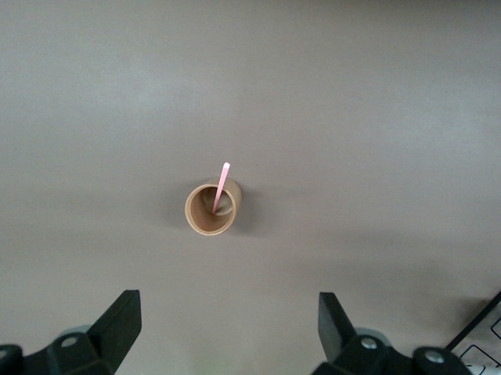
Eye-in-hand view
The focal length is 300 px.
Depth relative to the camera, the chopstick at column 225, row 171 vs the brown cup at column 211, row 209: closer or farther? Answer: closer
Which side should the brown cup at column 211, row 209 be moved toward, right or left in this photo, to come in line with the gripper? Answer: right
As seen in the frame, on which horizontal side of the fingertips is the chopstick at column 225, row 171? Answer: left
gripper needs to close in on the chopstick at column 225, row 171 — up or down in the frame? Answer: up
